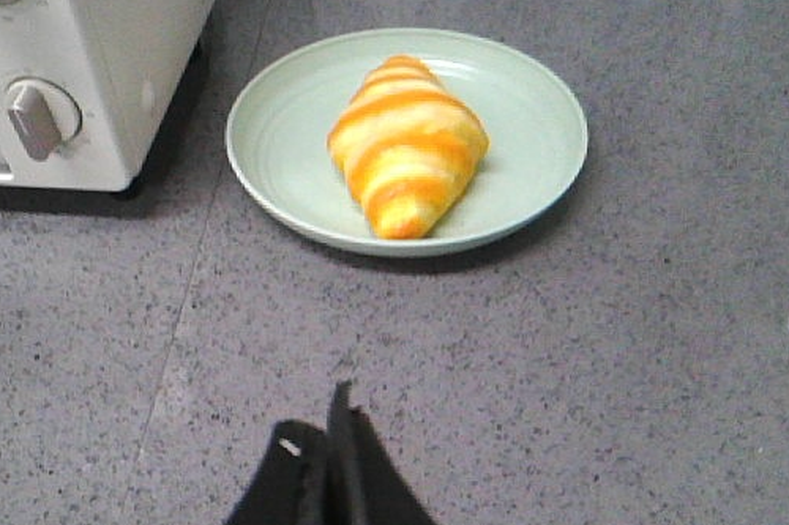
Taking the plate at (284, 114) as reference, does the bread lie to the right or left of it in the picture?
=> right
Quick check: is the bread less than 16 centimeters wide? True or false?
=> true
